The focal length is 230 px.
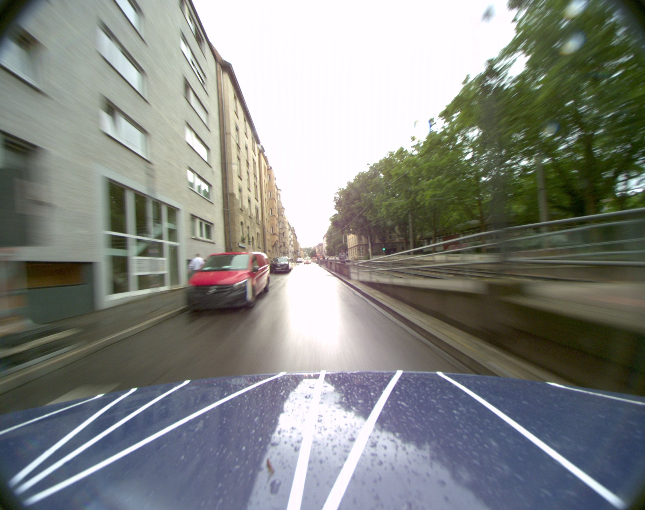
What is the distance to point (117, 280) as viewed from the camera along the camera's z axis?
9540mm

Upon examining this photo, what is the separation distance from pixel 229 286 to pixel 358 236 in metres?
69.7

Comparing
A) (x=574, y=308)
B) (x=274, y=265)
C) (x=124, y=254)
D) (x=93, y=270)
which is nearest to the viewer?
(x=574, y=308)

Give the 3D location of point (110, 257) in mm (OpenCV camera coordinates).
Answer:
(-7221, -17, 7651)

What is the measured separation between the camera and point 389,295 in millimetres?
7044

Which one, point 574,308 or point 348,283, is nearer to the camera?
point 574,308

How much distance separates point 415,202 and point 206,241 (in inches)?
982

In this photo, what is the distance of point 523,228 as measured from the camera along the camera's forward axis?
3261 centimetres

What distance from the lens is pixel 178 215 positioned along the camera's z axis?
38.1 feet

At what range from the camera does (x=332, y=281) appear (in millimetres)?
15976

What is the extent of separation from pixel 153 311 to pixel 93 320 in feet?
4.60

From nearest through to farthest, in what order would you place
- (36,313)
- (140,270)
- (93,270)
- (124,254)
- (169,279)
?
1. (36,313)
2. (93,270)
3. (124,254)
4. (140,270)
5. (169,279)

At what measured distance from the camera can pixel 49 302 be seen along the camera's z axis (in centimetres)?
565

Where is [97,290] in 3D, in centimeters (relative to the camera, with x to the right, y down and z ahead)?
(-688, 100, 689)

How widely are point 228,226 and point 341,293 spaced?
1467 cm

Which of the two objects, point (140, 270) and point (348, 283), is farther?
point (348, 283)

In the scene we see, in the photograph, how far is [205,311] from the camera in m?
6.16

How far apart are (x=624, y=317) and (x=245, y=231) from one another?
80.5ft

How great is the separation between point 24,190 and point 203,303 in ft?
12.4

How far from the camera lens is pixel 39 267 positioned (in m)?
5.45

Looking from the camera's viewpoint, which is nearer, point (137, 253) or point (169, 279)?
point (137, 253)

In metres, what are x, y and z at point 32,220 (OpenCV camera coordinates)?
(-4.32, -0.55, 3.36)

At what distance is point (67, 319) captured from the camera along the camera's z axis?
19.8 feet
